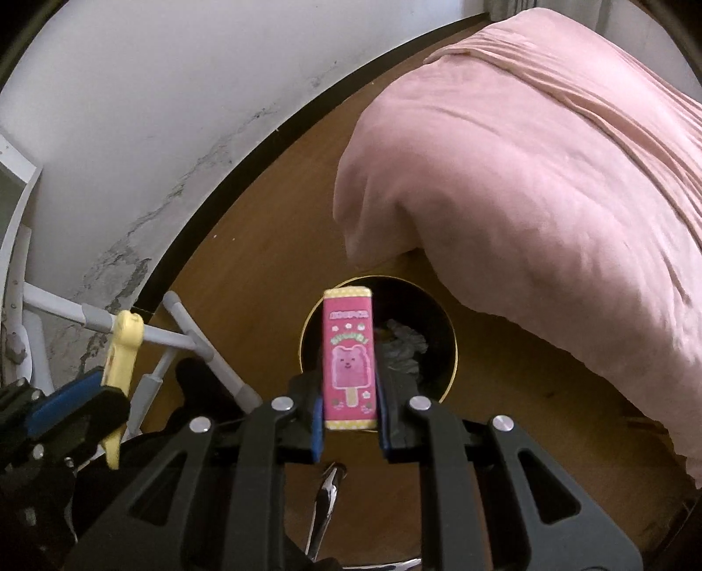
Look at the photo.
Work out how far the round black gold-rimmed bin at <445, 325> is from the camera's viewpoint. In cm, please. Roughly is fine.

Approximately 40 centimeters.

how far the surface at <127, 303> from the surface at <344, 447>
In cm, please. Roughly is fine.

Approximately 84 centimeters.

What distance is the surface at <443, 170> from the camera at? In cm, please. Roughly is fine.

Approximately 25 centimeters.

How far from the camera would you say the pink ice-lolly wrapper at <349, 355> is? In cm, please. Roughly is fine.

Approximately 9 centimeters.

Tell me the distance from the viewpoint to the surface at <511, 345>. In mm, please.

Approximately 568 millimeters.

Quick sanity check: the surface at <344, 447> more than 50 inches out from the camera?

No.

